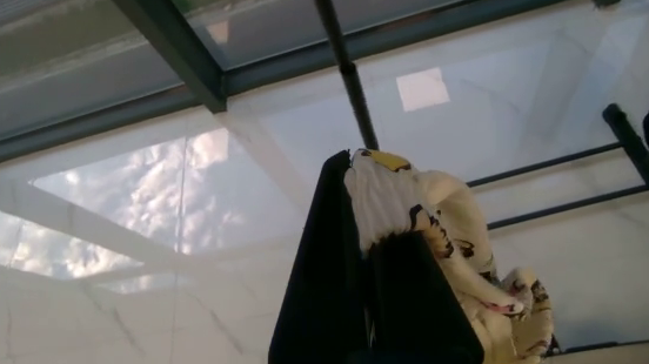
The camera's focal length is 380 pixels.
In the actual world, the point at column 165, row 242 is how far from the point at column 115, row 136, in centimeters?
56.9 centimeters
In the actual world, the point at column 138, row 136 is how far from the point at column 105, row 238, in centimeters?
43.2 centimeters
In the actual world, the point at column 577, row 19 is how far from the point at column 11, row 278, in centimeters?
229.8 centimeters
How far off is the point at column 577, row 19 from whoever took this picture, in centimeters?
132.8 centimeters
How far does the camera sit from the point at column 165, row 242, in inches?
53.4 inches
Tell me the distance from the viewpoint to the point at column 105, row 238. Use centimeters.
142.3 centimeters
